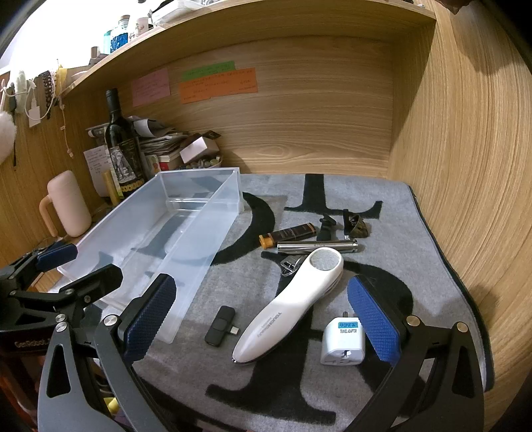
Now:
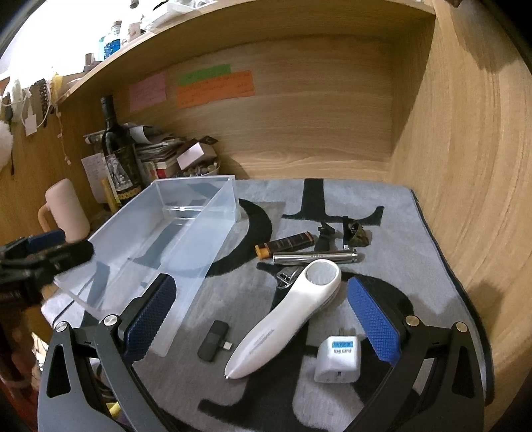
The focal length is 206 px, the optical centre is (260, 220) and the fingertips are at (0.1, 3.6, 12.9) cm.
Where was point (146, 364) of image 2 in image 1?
[152, 351]
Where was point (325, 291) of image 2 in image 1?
[328, 278]
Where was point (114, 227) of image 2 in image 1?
[116, 220]
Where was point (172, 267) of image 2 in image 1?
[177, 257]
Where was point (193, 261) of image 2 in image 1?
[197, 250]
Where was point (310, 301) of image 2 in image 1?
[314, 287]
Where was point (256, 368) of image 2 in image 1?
[262, 352]
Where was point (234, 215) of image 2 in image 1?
[238, 207]
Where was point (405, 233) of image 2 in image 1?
[405, 227]
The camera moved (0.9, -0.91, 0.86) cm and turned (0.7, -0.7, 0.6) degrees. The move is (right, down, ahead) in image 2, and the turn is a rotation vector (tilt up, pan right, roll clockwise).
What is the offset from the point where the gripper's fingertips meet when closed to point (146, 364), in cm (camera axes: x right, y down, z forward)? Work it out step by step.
Match in image 1: (152, 351)
Lens distortion: too large to triangulate
Depth by eye ≈ 13.9 cm
Right of the camera ≈ -11.0 cm
Down from the camera ≈ 13.8 cm
Offset = (right, down, depth) - fingertips = (-11.0, 13.8, 13.9) - (0.1, 3.6, 12.9) = (-11.1, 10.2, 1.0) cm
Is that point where the fingertips would close? no
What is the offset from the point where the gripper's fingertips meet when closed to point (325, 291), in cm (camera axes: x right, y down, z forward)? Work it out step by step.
Match in image 1: (328, 278)
Lens distortion: too large to triangulate
Depth by eye ≈ 17.1 cm
Right of the camera ≈ 5.8 cm
Down from the camera ≈ 6.4 cm
Offset = (right, down, depth) - fingertips = (5.8, 6.4, 17.1) - (0.1, 3.6, 12.9) = (5.7, 2.8, 4.2) cm
Is that point where the fingertips would close? no
